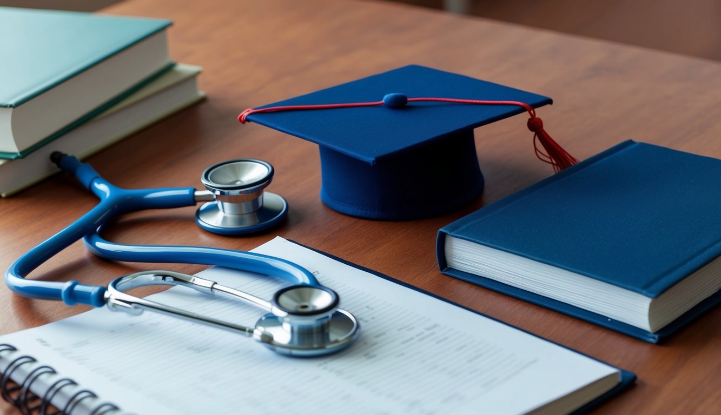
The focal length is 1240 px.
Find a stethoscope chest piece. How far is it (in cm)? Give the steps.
Position in the image: (306, 323)
Edges: (256, 323), (359, 324)
Size in pixels = sqrt((359 - 256)^2 + (324 - 323)^2) = 103 px
Actual size: about 5.0 cm
Depth = focal length * actual size / size in pixels = 1240 * 5.0 / 103 = 60.2 cm
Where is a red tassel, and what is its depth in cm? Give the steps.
Position in the image: (402, 99)
Edges: (244, 111), (575, 160)
Size in pixels = sqrt((575 - 244)^2 + (160 - 111)^2) = 335 px
Actual size: about 21.0 cm
Depth = focal length * actual size / size in pixels = 1240 * 21.0 / 335 = 77.7 cm
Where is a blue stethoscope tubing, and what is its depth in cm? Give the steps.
Position in the image: (126, 252)
Edges: (18, 258), (314, 278)
Size in pixels = sqrt((314 - 18)^2 + (278 - 258)^2) = 297 px
Actual size: about 16.6 cm
Depth = focal length * actual size / size in pixels = 1240 * 16.6 / 297 = 69.3 cm
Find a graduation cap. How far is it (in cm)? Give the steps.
Position in the image: (402, 140)
Edges: (244, 122), (573, 157)
Size in pixels = sqrt((573 - 244)^2 + (157 - 122)^2) = 331 px
Actual size: about 19.7 cm
Depth = focal length * actual size / size in pixels = 1240 * 19.7 / 331 = 73.8 cm
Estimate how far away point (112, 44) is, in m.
0.894
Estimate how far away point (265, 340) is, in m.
0.588
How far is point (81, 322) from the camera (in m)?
0.627
